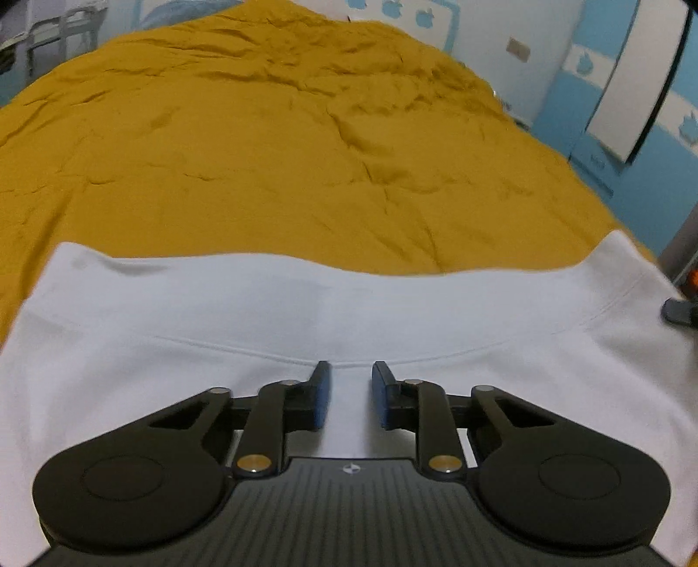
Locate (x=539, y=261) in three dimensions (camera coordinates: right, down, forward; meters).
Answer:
(0.194, -0.031, 0.291)

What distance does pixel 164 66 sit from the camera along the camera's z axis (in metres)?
0.547

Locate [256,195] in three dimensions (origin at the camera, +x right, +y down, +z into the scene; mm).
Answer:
(-80, -82, 260)

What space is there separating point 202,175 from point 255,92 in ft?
1.110

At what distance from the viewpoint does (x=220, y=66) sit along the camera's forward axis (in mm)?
591

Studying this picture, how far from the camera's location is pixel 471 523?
4.3 centimetres

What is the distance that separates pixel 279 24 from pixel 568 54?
1.687 meters

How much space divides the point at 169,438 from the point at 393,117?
55.6 centimetres

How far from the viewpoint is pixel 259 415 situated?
3.23 inches

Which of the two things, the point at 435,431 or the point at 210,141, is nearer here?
the point at 435,431

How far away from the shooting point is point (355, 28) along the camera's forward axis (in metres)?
0.877

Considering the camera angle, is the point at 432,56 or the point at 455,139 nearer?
the point at 455,139

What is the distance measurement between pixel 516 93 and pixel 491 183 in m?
1.718

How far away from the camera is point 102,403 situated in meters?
0.103

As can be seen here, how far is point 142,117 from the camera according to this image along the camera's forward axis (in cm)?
34.3

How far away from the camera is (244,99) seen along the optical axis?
0.449m

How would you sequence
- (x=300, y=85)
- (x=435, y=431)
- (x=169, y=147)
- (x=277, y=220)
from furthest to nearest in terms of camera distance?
(x=300, y=85), (x=169, y=147), (x=277, y=220), (x=435, y=431)

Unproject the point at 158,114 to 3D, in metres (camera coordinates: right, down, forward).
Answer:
(-0.277, -0.254, 0.356)

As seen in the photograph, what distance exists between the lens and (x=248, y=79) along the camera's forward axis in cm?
57.4

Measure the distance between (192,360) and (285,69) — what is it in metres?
0.786

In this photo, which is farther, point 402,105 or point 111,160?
point 402,105

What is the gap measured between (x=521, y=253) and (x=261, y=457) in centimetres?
30.6

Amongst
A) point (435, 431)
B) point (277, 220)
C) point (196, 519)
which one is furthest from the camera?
point (277, 220)
